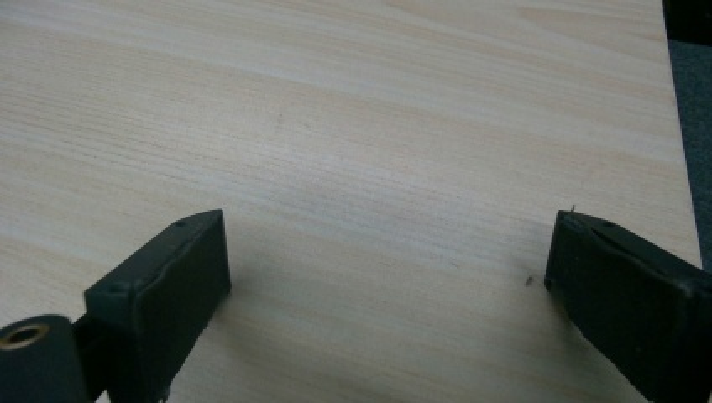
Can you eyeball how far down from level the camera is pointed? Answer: 63°
